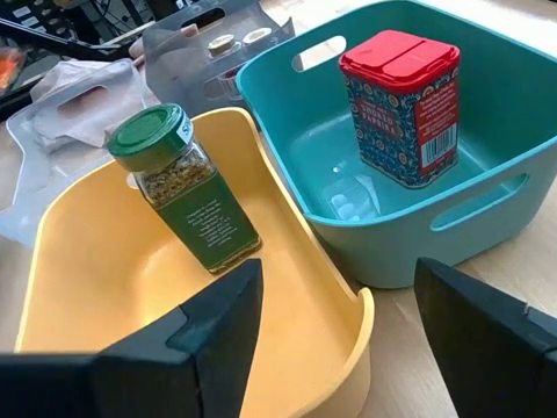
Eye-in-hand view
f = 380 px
- Hit the green-lidded jar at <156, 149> from its left side, as seen in the image: would it move toward the picture's middle?
- yes
- Want the yellow tray at <114, 268> closer to the image centre? Push it from which side, left or right?
- left
- If the robot shifts sideways to the camera's right, does it go away from or toward the yellow tray at <114, 268>?
- away from
